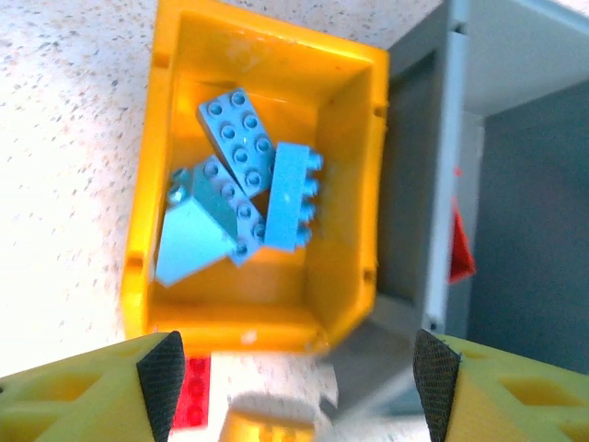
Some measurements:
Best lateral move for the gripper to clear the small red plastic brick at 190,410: right.
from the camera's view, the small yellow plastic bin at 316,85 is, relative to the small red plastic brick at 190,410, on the right.
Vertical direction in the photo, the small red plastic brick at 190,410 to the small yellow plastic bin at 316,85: up.
